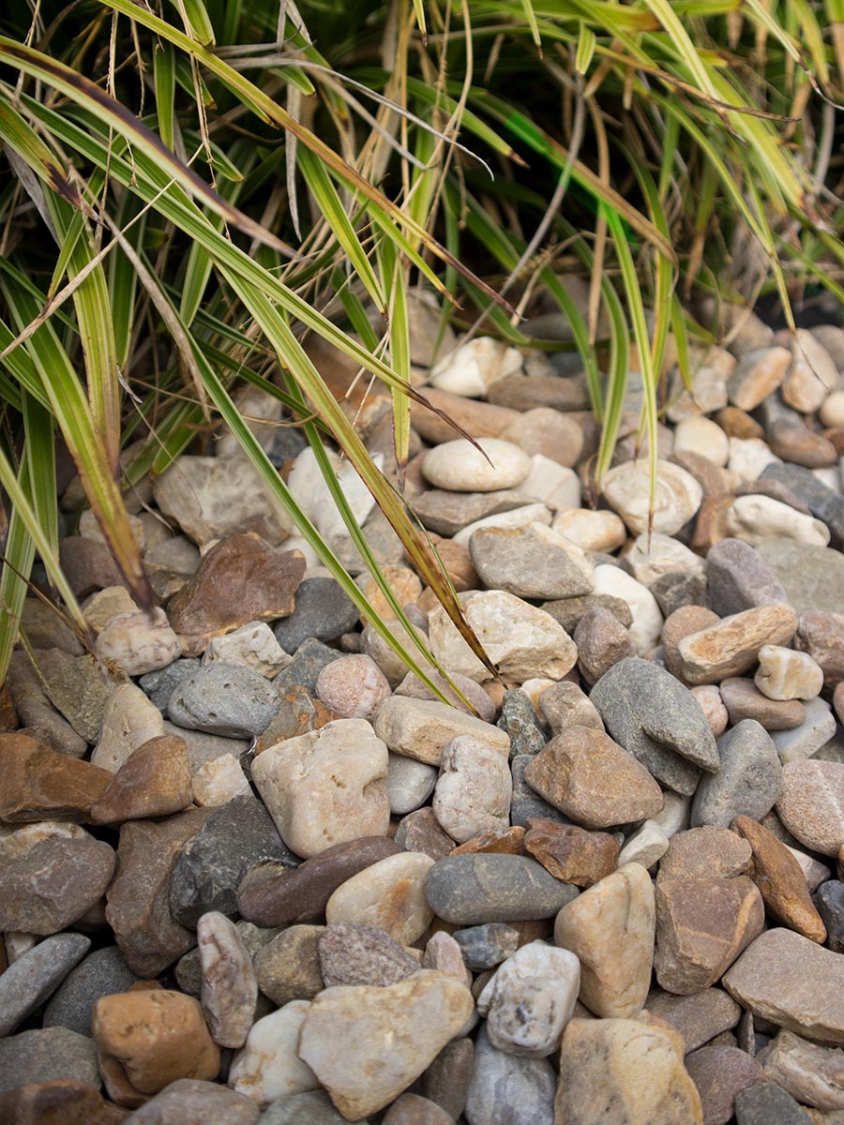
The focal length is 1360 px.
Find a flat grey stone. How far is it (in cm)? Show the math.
Pixel: (494, 889)
Edges: (426, 887), (576, 892)
Apparent size = √((576 − 426)² + (892 − 887)²) = 150 px
True size ≈ 4.6 cm
Depth = focal length × true size ÷ apparent size = 1360 × 4.6 ÷ 150 = 41.7 cm
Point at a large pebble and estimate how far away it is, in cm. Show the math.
Pixel: (612, 941)
Edges: (610, 1018), (614, 872)
Apparent size = √((614 − 610)² + (1018 − 872)²) = 146 px
True size ≈ 4.4 cm
Depth = focal length × true size ÷ apparent size = 1360 × 4.4 ÷ 146 = 41.0 cm
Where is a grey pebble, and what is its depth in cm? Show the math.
Pixel: (739, 777)
Edges: (714, 823), (766, 731)
Apparent size = √((766 − 714)² + (823 − 731)²) = 106 px
True size ≈ 3.6 cm
Depth = focal length × true size ÷ apparent size = 1360 × 3.6 ÷ 106 = 46.2 cm
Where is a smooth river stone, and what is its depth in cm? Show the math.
Pixel: (382, 1037)
Edges: (316, 1073), (465, 988)
Apparent size = √((465 − 316)² + (1073 − 988)²) = 172 px
True size ≈ 4.8 cm
Depth = focal length × true size ÷ apparent size = 1360 × 4.8 ÷ 172 = 38.0 cm
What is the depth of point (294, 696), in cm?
48.1
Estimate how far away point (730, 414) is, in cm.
67.1
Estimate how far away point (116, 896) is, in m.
0.42
